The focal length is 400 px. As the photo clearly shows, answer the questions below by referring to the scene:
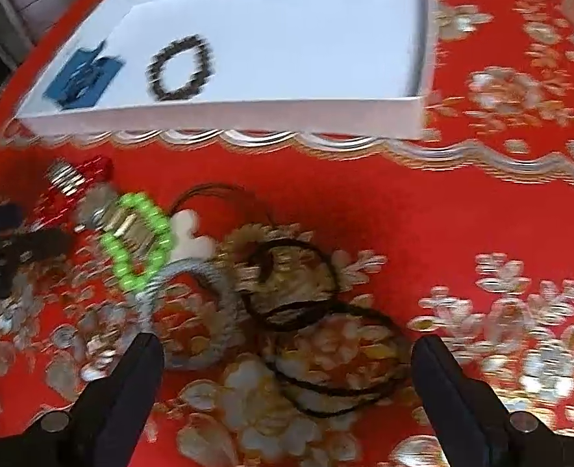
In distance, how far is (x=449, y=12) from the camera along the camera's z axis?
258 mm

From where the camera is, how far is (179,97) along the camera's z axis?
0.275m

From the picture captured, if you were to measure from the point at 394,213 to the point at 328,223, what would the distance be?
0.111ft

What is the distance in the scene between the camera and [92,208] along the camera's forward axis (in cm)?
23.6

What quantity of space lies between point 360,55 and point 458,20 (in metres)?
0.089

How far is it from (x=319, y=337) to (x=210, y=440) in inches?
2.80

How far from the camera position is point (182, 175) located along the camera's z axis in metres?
0.244

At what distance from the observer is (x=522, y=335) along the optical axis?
15.3cm

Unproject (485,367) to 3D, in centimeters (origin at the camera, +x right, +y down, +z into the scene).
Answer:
(8.6, 5.8, 15.1)

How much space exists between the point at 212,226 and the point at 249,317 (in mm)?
58

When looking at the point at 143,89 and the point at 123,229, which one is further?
the point at 143,89

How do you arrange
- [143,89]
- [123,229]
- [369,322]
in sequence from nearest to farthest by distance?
[369,322] → [123,229] → [143,89]

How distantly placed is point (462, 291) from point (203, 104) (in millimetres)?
174

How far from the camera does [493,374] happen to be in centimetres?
14.9

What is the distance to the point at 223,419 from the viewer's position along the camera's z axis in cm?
17.0

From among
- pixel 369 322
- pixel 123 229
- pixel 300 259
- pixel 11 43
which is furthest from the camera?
pixel 11 43

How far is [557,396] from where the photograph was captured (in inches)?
5.34

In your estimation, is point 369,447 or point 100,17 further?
point 100,17

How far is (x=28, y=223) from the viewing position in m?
0.269

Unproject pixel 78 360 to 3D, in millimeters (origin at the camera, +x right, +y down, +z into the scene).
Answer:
(-122, 74, 203)

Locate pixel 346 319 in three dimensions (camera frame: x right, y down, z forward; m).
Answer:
(0.027, 0.039, 0.178)

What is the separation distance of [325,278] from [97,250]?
0.482ft

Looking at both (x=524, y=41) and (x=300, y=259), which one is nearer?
(x=300, y=259)
